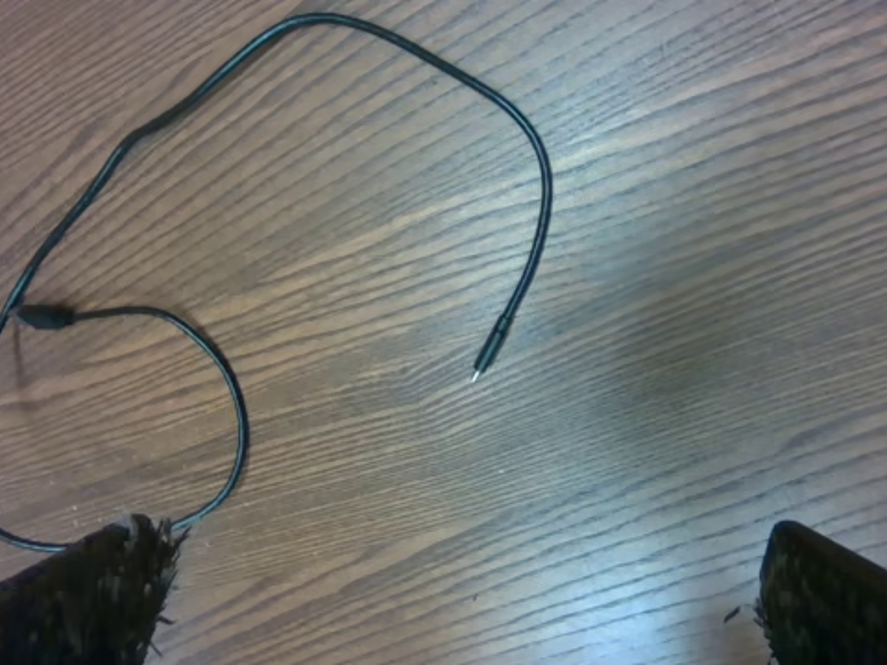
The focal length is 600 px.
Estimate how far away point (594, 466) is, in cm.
30.5
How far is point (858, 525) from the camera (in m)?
0.281
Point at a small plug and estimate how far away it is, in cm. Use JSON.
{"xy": [48, 316], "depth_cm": 35.9}
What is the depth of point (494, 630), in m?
0.335
